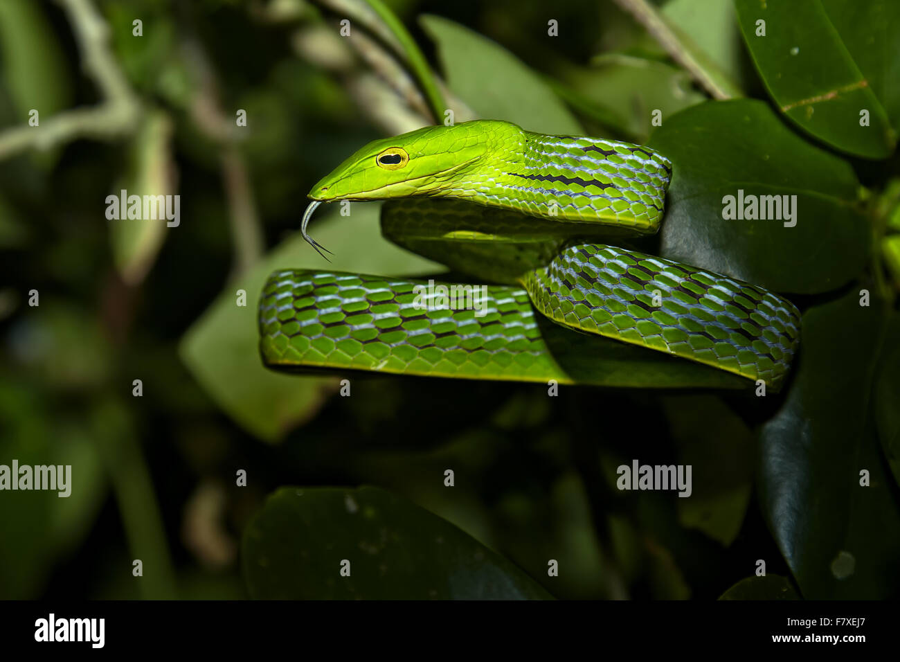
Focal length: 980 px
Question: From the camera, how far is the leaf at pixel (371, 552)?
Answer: approx. 18.8 cm

